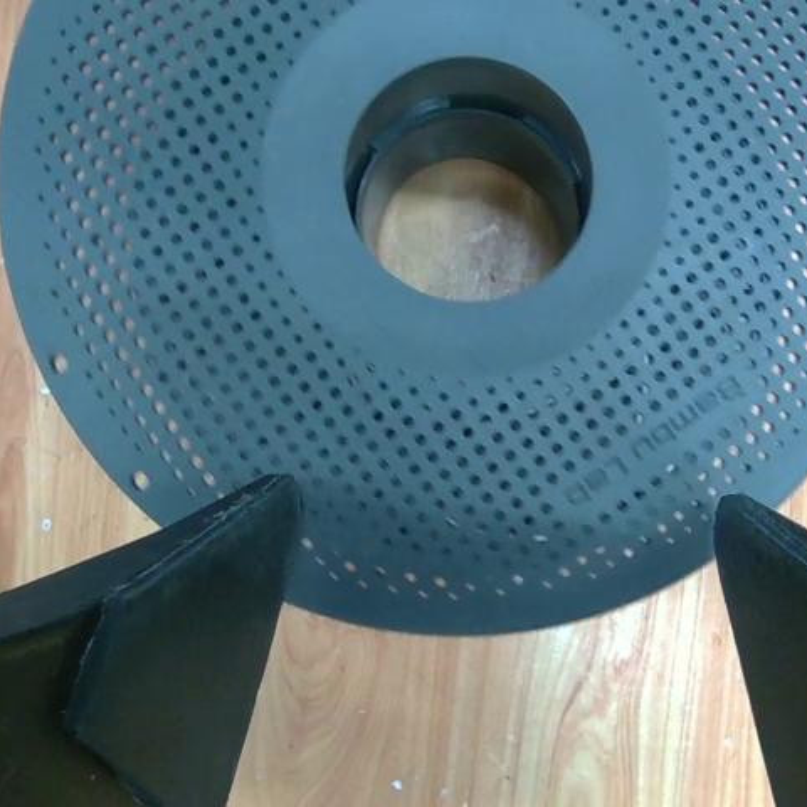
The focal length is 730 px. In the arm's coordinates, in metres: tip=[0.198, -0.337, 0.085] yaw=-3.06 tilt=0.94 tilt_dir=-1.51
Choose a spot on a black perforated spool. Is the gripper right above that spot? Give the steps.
Black perforated spool: pixel (518, 436)
Spot straight below the gripper: (505, 499)
Error right in the image ≈ 0.003 m
Error up in the image ≈ 0.013 m
Image right, in the arm's axes = (cos(yaw), sin(yaw)) = (cos(-3.06), sin(-3.06)) = (-0.997, -0.082)
Image up, in the arm's axes = (-sin(yaw), cos(yaw)) = (0.082, -0.997)
Move = error right × image right + error up × image up = 0.003 × (-0.997, -0.082) + 0.013 × (0.082, -0.997) = (-0.002, -0.013) m
Goal = tip + move = (0.198, -0.337) + (-0.002, -0.013) = (0.196, -0.350) m
Distance to move = √((-0.002)² + (-0.013)²) = 0.013 m
Lined up (within 0.02 m)? 0.013 < 0.02, so yes
